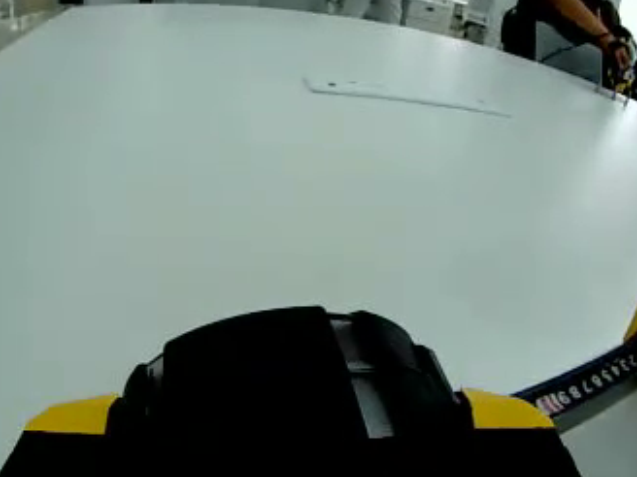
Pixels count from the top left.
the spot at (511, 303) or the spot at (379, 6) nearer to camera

spot at (511, 303)

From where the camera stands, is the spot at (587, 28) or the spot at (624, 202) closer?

spot at (624, 202)

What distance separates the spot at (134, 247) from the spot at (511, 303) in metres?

0.226

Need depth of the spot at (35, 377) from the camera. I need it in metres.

0.140

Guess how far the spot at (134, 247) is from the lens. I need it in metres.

0.214

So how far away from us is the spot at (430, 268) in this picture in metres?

0.246

